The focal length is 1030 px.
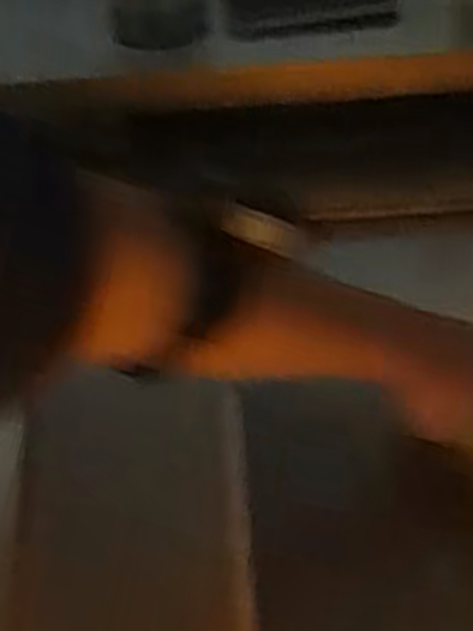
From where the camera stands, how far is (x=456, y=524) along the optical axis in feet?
2.452

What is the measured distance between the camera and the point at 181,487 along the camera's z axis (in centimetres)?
83.7

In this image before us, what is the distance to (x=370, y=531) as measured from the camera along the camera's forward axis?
777 mm

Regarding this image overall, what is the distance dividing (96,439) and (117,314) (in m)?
0.367

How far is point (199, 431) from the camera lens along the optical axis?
0.825m

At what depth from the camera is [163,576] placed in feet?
2.779

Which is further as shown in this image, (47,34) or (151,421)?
(47,34)

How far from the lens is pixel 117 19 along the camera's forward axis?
897 mm

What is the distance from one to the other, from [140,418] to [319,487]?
157mm

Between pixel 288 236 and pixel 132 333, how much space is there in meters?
0.093

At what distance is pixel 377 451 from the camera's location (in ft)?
2.502

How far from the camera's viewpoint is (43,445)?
0.874m

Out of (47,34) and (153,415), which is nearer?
(153,415)

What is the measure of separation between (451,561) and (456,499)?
4.5 cm

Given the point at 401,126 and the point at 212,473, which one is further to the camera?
the point at 401,126

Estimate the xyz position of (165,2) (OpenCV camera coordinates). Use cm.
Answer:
(-6.2, -27.3, 87.8)

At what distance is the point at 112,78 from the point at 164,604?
456mm

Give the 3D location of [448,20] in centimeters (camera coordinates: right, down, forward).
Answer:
(21.4, -29.8, 101.5)

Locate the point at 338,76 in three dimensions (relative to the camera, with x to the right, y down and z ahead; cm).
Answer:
(8.9, -20.8, 88.3)

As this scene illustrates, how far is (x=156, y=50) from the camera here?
89.7 cm

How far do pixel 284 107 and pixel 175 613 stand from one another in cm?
43.4
